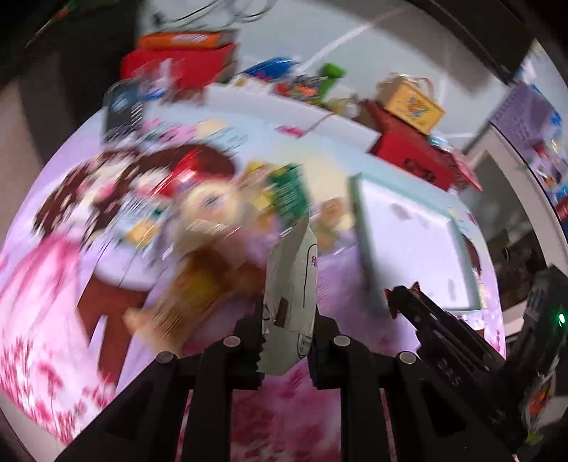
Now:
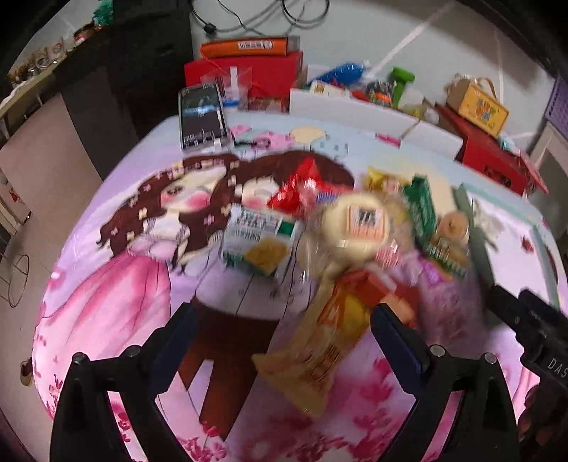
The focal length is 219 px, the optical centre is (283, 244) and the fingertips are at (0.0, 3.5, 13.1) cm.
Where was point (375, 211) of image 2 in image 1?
[220, 197]
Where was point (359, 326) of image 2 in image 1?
[210, 294]
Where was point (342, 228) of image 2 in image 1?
[191, 212]
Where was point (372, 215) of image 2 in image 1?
[216, 201]
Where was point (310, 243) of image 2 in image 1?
[174, 225]
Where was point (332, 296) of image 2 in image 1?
[186, 268]
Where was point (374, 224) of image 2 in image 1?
[217, 209]
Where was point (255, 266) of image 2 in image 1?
[134, 242]
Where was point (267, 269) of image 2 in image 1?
[142, 245]
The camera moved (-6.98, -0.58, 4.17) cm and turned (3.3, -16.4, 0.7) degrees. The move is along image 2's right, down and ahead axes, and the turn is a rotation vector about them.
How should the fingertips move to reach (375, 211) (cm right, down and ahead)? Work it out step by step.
Match in image 1: (220, 197)
Lens distortion: too large to triangulate
Depth ≈ 15.4 cm
Right of the camera ≈ 7.0 cm
Down from the camera ≈ -2.5 cm
From the fingertips = (right, down, depth) − fingertips = (7.0, -2.5, 15.4) − (0.0, 3.5, 13.1) = (7.0, -6.0, 2.3) cm
If I closed now, would that point be between the fingertips? no
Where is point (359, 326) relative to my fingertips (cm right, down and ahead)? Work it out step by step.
Match in image 1: (210, 294)
Lens distortion: too large to triangulate
Depth ≈ 15.0 cm
Right of the camera ≈ 5.7 cm
Down from the camera ≈ 6.2 cm
From the fingertips = (right, down, depth) − fingertips = (5.7, 6.2, 15.0) − (0.0, 3.5, 13.1) = (5.7, 2.7, 1.9) cm
If I closed now, would that point be between the fingertips? no
